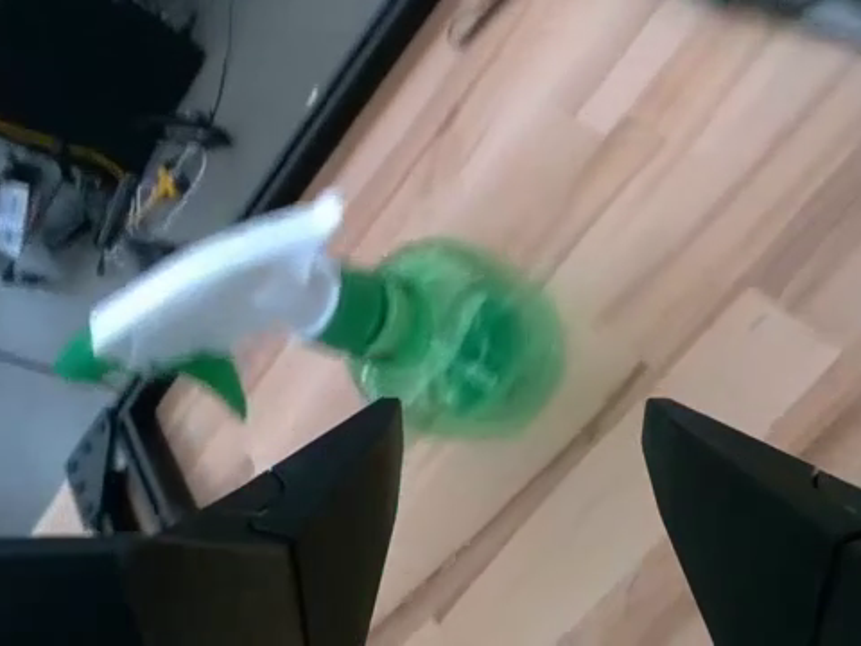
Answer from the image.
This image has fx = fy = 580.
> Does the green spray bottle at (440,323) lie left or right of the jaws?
left
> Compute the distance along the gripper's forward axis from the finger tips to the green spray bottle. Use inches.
about 4.6 in
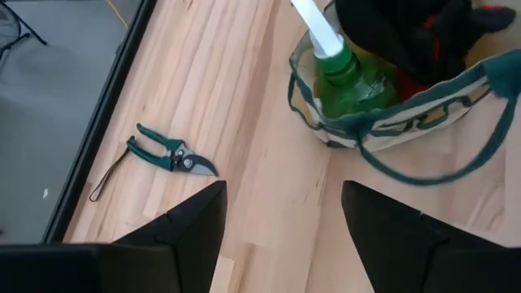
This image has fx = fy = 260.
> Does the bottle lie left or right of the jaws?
right
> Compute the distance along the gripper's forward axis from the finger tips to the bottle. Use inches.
about 6.2 in
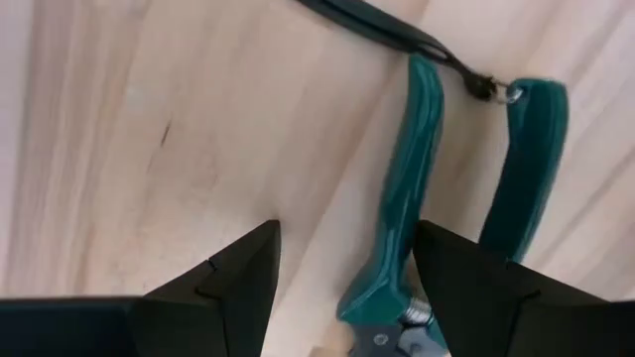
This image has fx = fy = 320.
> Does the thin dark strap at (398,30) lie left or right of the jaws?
right
